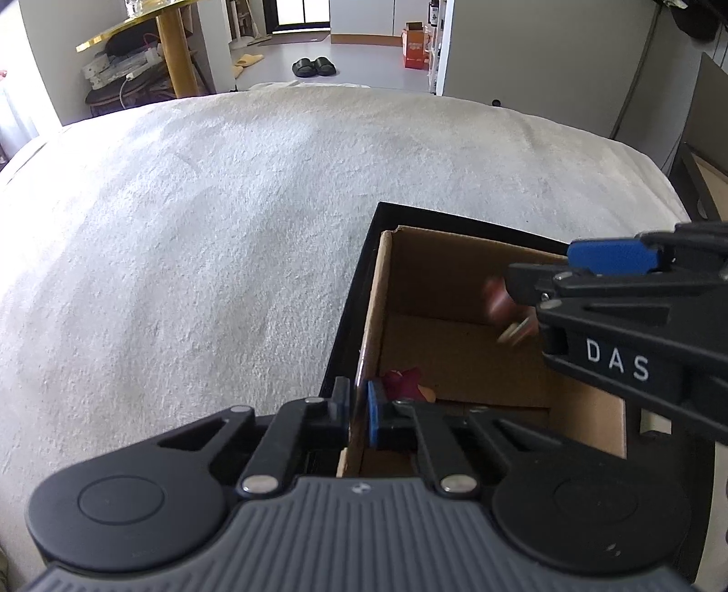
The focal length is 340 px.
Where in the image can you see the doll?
[500, 305]

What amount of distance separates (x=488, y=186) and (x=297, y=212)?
23.5 cm

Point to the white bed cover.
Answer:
[204,227]

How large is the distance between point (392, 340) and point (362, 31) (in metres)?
2.526

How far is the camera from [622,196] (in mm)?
386

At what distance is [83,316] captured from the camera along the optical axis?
27.8 cm

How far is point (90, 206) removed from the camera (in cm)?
38.3

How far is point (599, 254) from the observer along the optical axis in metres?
0.127

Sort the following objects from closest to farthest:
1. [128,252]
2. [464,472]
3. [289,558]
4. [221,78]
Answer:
[289,558], [464,472], [128,252], [221,78]

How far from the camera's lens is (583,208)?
36.8 cm

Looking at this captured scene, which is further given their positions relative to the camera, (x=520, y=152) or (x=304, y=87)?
(x=304, y=87)

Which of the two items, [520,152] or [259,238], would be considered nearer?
[259,238]

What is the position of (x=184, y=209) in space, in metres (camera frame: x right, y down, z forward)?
(-0.209, -0.116, 0.359)

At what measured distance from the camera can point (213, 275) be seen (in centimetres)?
30.0

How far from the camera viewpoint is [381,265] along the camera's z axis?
0.584 ft

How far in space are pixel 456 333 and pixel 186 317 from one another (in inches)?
9.04

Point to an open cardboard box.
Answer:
(460, 283)

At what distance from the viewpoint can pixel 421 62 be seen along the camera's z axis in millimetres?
1557

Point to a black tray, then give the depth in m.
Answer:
(364,254), 0.282 m

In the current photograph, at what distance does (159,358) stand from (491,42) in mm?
1500

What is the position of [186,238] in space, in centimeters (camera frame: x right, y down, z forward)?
(-18.6, -7.3, 33.0)
